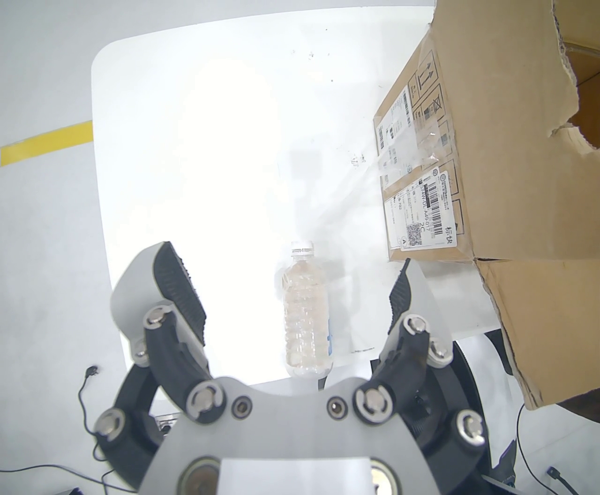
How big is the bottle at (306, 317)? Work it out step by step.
True size ≈ 17.2 cm
Opposite edges: (303, 241), (310, 378)
Size in the image = sqrt((310 - 303)^2 + (378 - 241)^2) = 137 px
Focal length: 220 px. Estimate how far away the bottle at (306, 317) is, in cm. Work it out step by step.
Depth = focal length * true size / size in the image = 220 * 17.2 / 137 = 27.6 cm
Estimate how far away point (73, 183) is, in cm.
33.6
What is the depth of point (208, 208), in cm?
34.2
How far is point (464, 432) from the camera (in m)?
0.058
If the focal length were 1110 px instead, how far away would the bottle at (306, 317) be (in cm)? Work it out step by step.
Depth = focal length * true size / size in the image = 1110 * 17.2 / 137 = 139.4 cm
